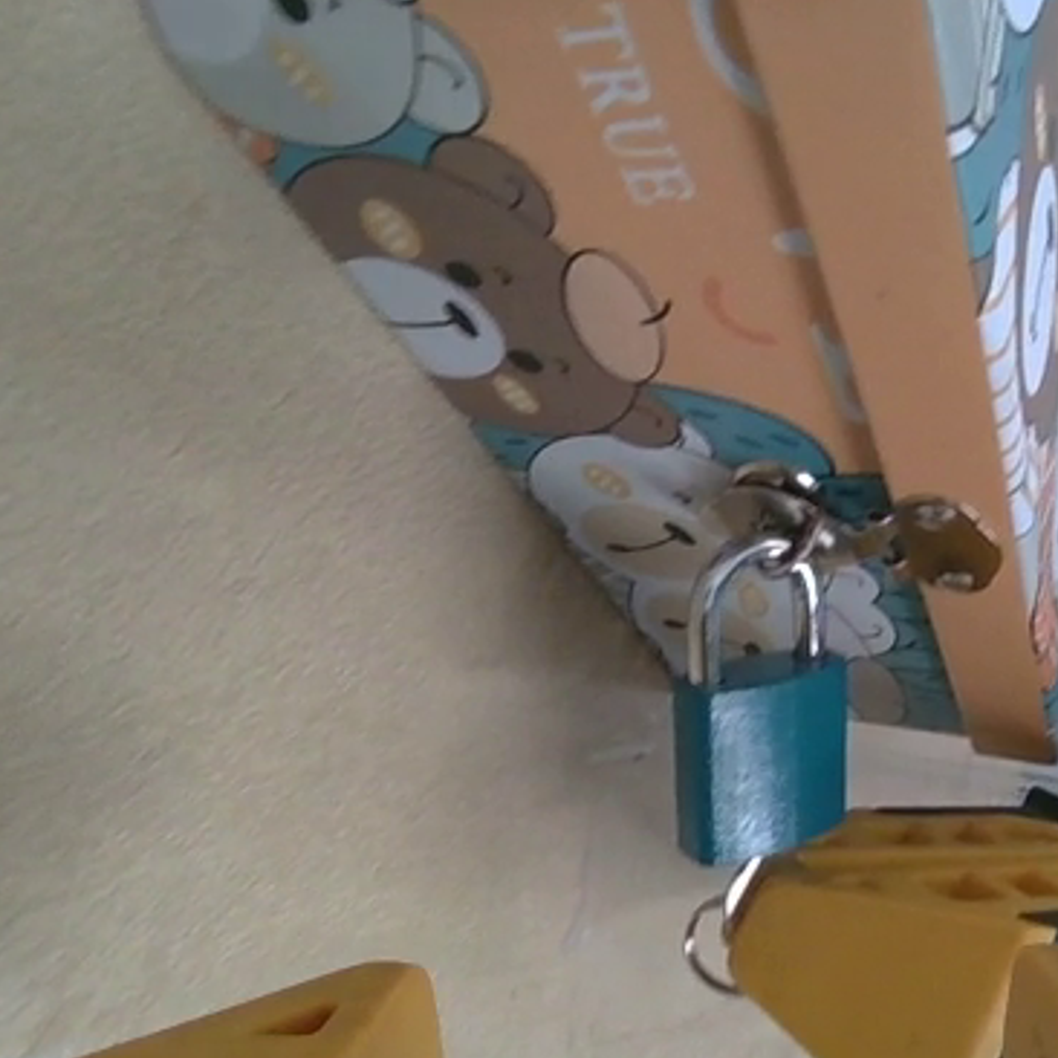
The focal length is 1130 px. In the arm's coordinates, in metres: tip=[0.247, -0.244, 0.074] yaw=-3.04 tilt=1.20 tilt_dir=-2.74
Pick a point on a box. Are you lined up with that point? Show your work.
Box: at (744, 226)
Where the gripper would land if lowered straight down: (180, 878)
Offset right in the image ≈ 0.021 m
Offset up in the image ≈ 0.065 m
Image right, in the arm's axes = (cos(yaw), sin(yaw)) = (cos(-3.04), sin(-3.04)) = (-0.995, -0.101)
Image up, in the arm's axes = (-sin(yaw), cos(yaw)) = (0.101, -0.995)
Move = offset right · image right + offset up · image up = 0.021 · (-0.995, -0.101) + 0.065 · (0.101, -0.995) = (-0.014, -0.067) m
New position = tip + move = (0.247, -0.244) + (-0.014, -0.067) = (0.233, -0.311) m
Distance to move = √((-0.014)² + (-0.067)²) = 0.068 m
Lined up (within 0.02 m)? 0.068 ≥ 0.02, so no
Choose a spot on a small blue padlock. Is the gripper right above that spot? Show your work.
Small blue padlock: at (758, 750)
Where the gripper would land if lowered straight down: (180, 878)
Offset right in the image ≈ 0.050 m
Offset up in the image ≈ 0.005 m
Image right, in the arm's axes = (cos(yaw), sin(yaw)) = (cos(-3.04), sin(-3.04)) = (-0.995, -0.101)
Image up, in the arm's axes = (-sin(yaw), cos(yaw)) = (0.101, -0.995)
Move = offset right · image right + offset up · image up = 0.050 · (-0.995, -0.101) + 0.005 · (0.101, -0.995) = (-0.049, -0.010) m
New position = tip + move = (0.247, -0.244) + (-0.049, -0.010) = (0.198, -0.254) m
Distance to move = √((-0.049)² + (-0.010)²) = 0.050 m
Lined up (within 0.02 m)? 0.050 ≥ 0.02, so no
